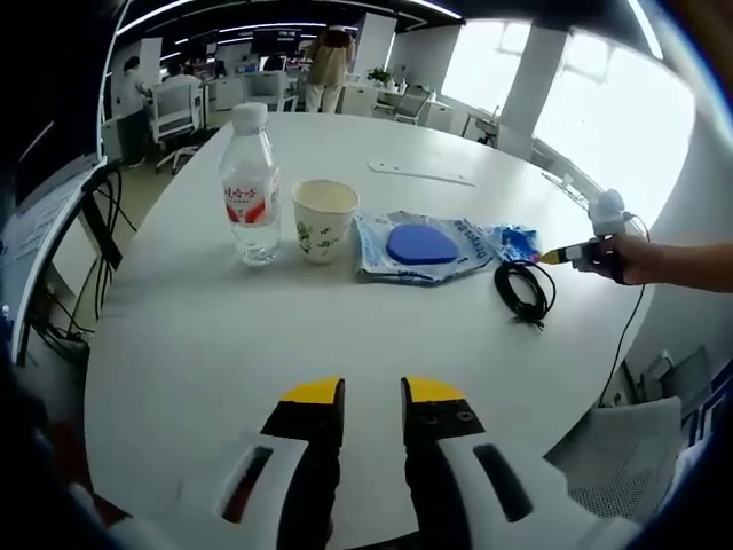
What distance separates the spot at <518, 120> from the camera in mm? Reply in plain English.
The distance between the camera and the spot at <518, 120> comes out to 2177 mm.

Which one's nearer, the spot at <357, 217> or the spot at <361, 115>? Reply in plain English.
Between the spot at <361, 115> and the spot at <357, 217>, the nearer to the camera turns out to be the spot at <357, 217>.

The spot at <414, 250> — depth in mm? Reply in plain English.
Measured from the camera, the spot at <414, 250> is 316 mm away.

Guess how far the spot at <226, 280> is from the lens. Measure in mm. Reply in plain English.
The spot at <226, 280> is at a depth of 237 mm.

